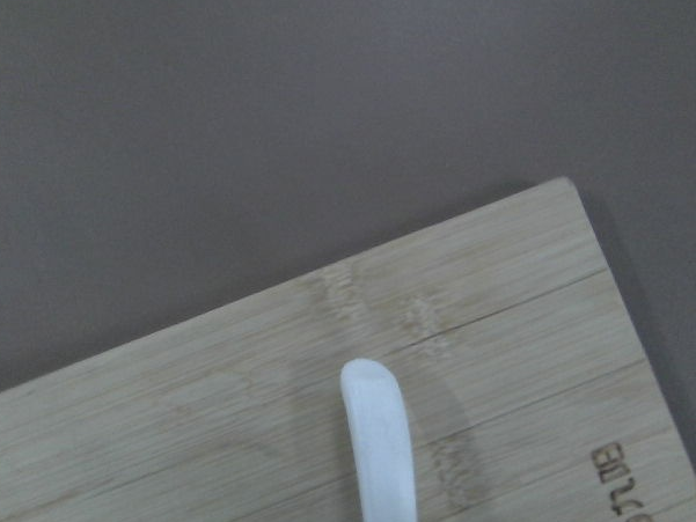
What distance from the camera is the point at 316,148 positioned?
196 mm

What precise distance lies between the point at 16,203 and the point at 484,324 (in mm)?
171

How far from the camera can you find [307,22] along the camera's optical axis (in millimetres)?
202

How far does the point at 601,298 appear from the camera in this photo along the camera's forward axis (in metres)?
0.17

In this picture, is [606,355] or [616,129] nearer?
[606,355]

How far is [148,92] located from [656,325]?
20.0cm

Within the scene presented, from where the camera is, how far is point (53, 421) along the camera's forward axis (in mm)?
172

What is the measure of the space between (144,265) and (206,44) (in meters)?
0.09

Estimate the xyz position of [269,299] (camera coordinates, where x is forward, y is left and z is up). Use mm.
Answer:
(176, 26, -12)

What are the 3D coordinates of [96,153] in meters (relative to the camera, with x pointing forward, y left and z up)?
(0.198, 0.091, 0.039)

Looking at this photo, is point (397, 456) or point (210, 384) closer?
point (397, 456)

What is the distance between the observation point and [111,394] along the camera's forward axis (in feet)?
0.57

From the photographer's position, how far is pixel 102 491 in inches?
6.67

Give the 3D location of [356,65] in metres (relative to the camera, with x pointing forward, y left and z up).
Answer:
(0.200, -0.003, 0.072)

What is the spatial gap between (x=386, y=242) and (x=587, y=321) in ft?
0.23

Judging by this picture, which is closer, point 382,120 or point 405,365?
point 405,365

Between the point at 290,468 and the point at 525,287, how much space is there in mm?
95

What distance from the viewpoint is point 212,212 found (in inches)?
7.64

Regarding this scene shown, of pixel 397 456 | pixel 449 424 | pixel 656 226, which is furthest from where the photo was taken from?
pixel 656 226

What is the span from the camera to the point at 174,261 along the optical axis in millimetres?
192

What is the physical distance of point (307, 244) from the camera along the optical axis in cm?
19.2

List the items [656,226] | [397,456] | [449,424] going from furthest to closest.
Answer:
[656,226], [449,424], [397,456]

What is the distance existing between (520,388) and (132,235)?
14.3 centimetres
